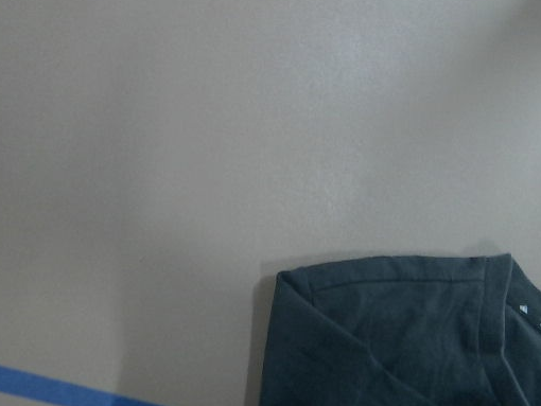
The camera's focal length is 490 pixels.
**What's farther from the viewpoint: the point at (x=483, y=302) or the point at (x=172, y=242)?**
The point at (x=483, y=302) lies farther out.

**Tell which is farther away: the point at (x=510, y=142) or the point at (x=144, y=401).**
The point at (x=510, y=142), by depth.

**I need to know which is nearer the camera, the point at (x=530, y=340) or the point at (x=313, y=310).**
It's the point at (x=313, y=310).

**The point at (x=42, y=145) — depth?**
Its depth is about 224 millimeters.

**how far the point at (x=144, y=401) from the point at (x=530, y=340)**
It's about 240 millimeters.

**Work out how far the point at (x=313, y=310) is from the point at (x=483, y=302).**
My estimate is 117 millimeters.

